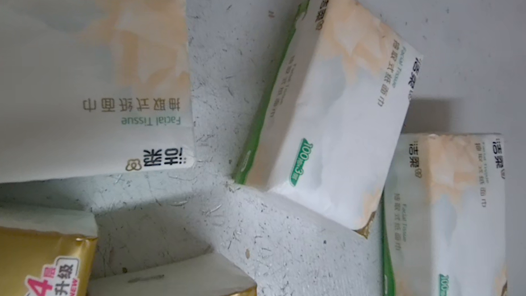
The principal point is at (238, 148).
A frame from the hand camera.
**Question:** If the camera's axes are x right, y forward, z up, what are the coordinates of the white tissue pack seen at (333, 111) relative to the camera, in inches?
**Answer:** (2.3, 9.3, 0.9)

